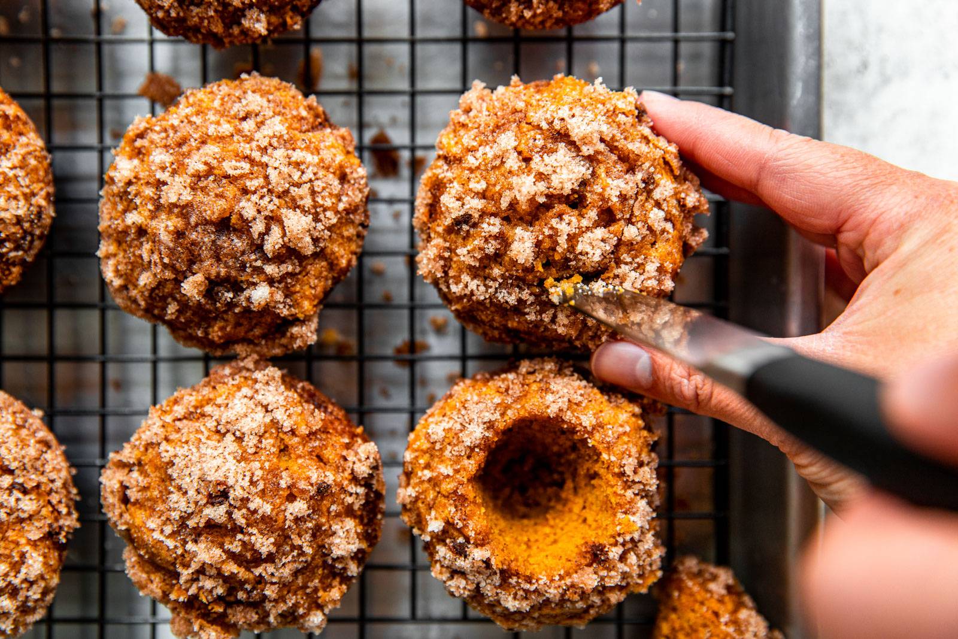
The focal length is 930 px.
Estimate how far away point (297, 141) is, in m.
0.234
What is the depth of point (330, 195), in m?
0.233
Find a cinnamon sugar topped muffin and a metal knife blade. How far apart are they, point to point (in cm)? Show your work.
Cinnamon sugar topped muffin: at (551, 208), depth ≈ 22.3 cm
Metal knife blade: at (673, 330), depth ≈ 21.2 cm
Offset across the image ≈ 4.0 cm
Depth offset = 22.3 - 21.2 = 1.1 cm
Total distance = sqrt(offset across the image^2 + depth offset^2) = sqrt(4.0^2 + 1.1^2) = 4.1 cm
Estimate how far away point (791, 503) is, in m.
0.253
